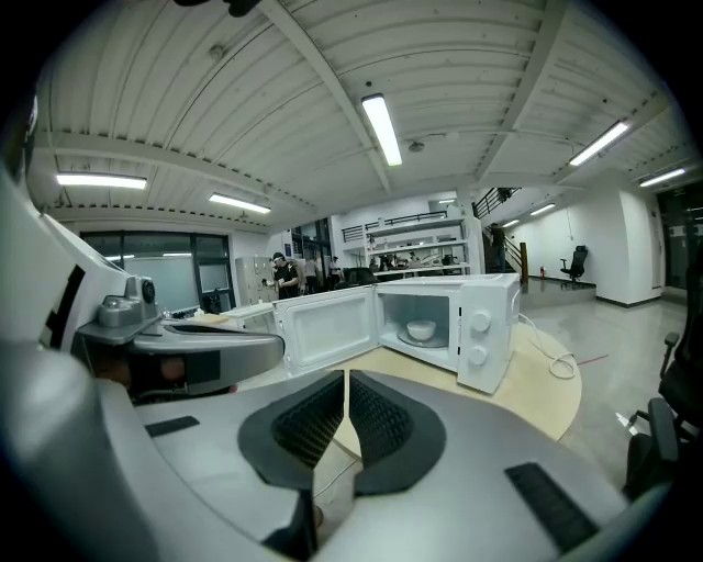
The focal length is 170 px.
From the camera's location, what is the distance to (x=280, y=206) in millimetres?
3556

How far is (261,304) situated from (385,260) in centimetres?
271.8

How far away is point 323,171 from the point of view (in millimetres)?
2535

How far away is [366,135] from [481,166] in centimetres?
243.9

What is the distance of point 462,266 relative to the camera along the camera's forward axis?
2792 mm

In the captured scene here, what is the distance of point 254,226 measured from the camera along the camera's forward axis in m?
4.319

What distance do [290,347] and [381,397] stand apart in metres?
0.459

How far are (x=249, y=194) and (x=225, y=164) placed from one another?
950 mm

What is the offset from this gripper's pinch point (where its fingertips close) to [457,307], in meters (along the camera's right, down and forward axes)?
(0.279, -0.004, 0.261)

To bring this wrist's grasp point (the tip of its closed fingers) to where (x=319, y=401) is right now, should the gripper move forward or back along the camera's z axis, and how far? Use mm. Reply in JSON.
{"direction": "back", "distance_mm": 29}

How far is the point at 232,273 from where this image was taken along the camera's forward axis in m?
3.881

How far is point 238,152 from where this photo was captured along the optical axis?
1.596 m

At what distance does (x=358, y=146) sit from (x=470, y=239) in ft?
8.406

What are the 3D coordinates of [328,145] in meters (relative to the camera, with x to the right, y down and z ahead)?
(-0.261, -1.978, 1.880)

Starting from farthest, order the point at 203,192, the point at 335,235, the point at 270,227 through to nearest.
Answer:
1. the point at 335,235
2. the point at 270,227
3. the point at 203,192

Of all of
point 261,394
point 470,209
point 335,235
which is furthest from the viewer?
point 335,235

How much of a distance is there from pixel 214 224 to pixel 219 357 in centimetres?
474.8

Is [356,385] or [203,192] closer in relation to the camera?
[356,385]

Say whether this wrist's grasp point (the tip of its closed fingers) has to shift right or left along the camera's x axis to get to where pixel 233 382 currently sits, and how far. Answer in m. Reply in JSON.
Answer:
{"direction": "left", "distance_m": 0.067}

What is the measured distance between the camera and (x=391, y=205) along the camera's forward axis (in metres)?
4.897

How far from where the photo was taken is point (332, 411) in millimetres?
88

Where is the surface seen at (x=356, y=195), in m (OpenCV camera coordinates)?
(0.200, -2.168, 3.609)

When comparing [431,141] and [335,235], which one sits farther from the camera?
[335,235]

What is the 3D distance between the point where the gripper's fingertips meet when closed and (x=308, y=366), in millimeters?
456

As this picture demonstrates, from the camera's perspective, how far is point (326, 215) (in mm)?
4079

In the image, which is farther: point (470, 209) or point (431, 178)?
point (431, 178)

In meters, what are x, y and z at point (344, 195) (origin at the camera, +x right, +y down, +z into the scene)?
(-0.082, -2.141, 3.566)
